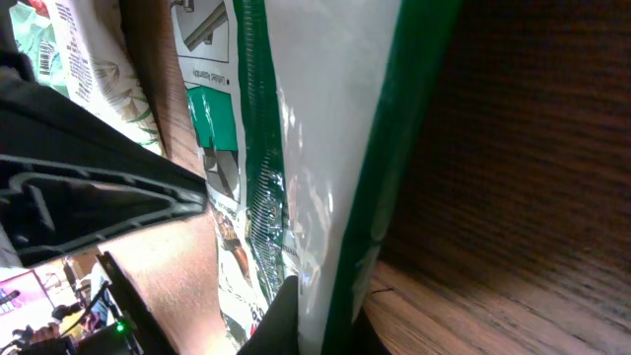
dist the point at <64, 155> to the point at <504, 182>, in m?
0.14
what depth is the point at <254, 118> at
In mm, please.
99
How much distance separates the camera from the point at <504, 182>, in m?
0.07
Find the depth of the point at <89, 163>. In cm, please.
12
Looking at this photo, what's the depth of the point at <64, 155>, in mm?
117
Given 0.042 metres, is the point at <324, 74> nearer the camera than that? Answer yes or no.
No
